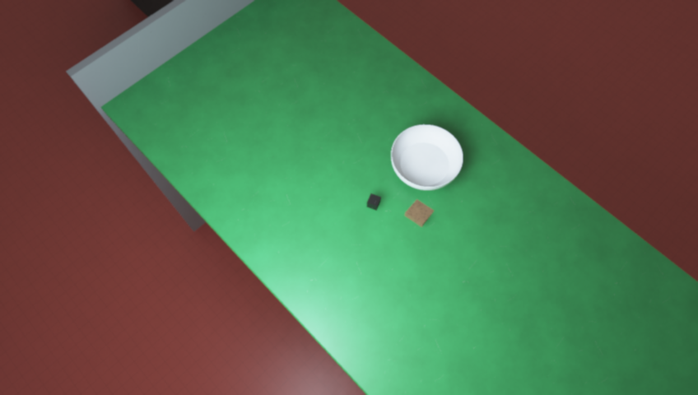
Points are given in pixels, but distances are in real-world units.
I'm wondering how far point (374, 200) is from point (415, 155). 158 mm
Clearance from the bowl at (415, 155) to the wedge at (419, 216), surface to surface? 26 mm
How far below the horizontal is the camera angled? 66°
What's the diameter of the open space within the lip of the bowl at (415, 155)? 158 mm
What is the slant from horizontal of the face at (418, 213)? 19°
